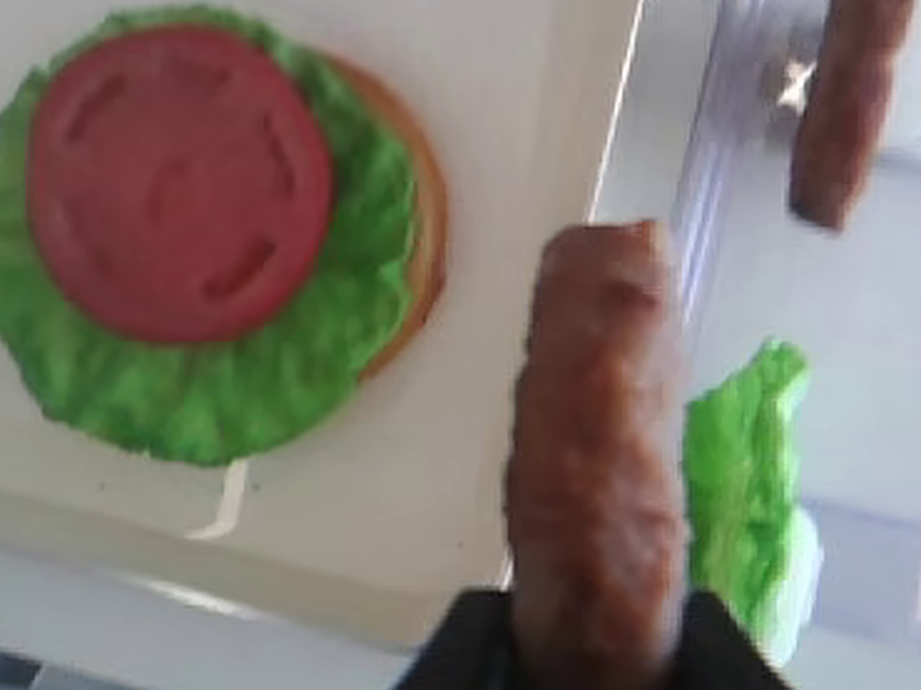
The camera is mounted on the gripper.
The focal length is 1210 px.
(1) Quick check: width of the tomato slice at (180,163)?
Solution: Edge to edge, the tomato slice at (180,163) spans 7.9 cm.
